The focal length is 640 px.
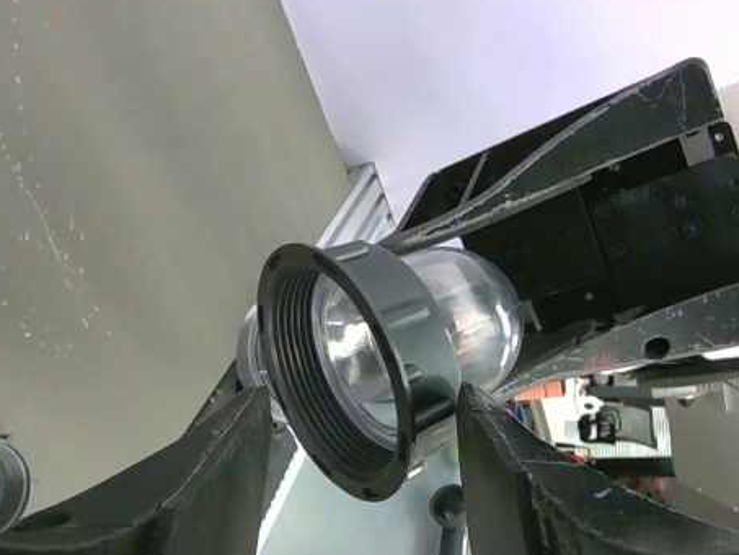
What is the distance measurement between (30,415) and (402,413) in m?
0.295

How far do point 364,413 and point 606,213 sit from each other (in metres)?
0.120

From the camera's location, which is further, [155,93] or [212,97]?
[212,97]

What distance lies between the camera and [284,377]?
0.180 metres

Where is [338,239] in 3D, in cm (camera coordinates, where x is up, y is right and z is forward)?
(4.2, -3.5, 72.5)

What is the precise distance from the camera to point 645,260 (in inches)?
9.07

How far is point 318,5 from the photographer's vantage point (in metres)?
0.714

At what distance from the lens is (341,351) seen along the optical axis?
0.585 ft

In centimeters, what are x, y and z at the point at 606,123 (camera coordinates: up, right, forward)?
(4.9, 7.5, 20.6)

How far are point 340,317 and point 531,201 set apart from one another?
7.3 centimetres

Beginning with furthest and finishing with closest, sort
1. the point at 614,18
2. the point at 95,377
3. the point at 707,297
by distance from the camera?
1. the point at 614,18
2. the point at 95,377
3. the point at 707,297

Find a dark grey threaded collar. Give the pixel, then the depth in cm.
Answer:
(349,369), 17.7 cm

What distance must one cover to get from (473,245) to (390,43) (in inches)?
20.63

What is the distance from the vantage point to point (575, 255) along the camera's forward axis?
241mm

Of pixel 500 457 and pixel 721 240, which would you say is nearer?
pixel 500 457

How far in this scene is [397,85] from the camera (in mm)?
749

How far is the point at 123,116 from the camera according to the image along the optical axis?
1.481 feet

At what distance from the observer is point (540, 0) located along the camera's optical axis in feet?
2.153
